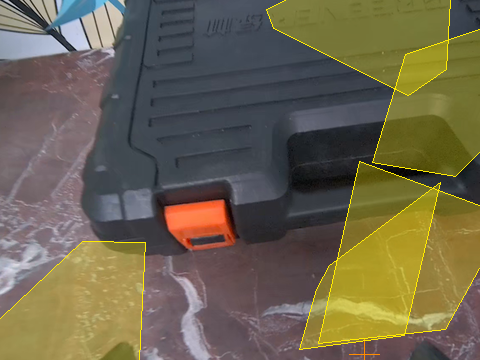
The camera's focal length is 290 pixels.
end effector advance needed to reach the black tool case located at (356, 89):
5.6 inches.
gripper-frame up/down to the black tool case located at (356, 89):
Up 2.4 inches.
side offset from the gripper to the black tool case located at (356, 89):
Right 2.2 inches.
